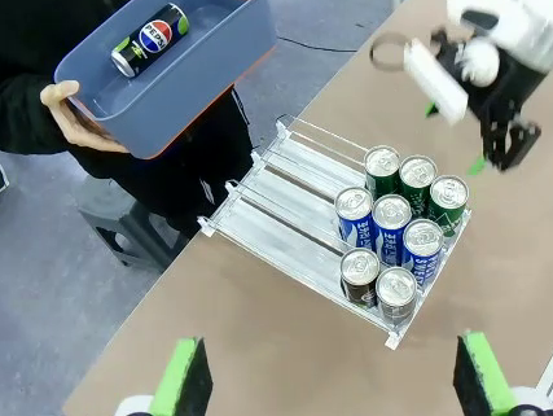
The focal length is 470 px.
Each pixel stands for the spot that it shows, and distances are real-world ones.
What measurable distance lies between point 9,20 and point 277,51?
185.5 cm

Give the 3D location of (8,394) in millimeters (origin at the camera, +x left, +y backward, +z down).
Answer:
(1186, -1683, 801)

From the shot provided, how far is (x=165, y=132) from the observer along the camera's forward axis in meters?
0.578

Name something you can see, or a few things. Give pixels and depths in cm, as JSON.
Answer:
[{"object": "blue tub", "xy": [196, 66], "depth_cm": 54.3}, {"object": "dispenser", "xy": [273, 210], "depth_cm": 79.0}, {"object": "glossy can", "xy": [152, 39], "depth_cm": 61.6}]

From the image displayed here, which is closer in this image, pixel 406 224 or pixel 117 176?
pixel 406 224

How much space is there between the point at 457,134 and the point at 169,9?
534 millimetres

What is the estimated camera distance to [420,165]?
0.613 meters

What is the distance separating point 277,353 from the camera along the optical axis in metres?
0.680

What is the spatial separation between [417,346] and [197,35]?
1.844 ft

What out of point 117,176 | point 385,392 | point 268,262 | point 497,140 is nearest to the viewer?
point 497,140

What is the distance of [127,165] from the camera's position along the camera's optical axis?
905mm

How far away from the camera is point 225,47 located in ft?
1.843

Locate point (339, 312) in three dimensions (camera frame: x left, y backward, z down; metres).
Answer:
(-0.094, -0.686, 0.159)

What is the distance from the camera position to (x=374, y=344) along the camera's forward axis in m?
0.653

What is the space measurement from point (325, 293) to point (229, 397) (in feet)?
0.713

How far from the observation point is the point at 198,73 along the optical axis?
55.5 centimetres

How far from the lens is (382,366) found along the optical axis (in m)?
0.636

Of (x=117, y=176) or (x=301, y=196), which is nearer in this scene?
(x=301, y=196)
